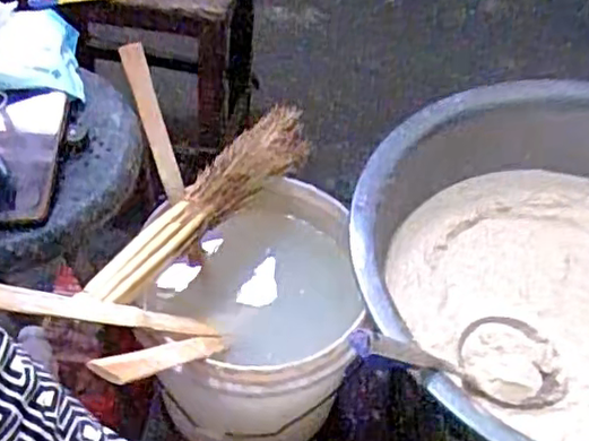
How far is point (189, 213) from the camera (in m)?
0.740
